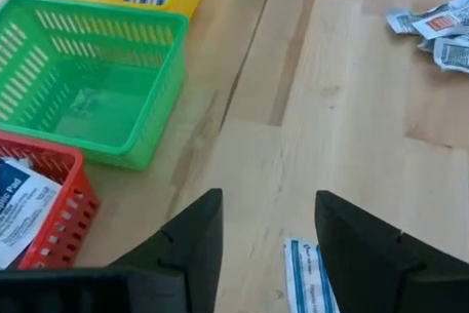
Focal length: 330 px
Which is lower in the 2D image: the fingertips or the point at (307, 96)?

In the 2D image, the fingertips appear lower than the point at (307, 96).

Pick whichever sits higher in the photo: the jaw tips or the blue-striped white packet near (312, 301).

In the photo, the jaw tips appear higher than the blue-striped white packet near (312, 301).

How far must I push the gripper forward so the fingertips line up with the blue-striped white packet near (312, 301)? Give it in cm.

Close to 5.3 cm.

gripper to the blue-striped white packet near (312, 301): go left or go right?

For the blue-striped white packet near (312, 301), it's right.

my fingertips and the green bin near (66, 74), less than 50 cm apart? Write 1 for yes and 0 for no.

1

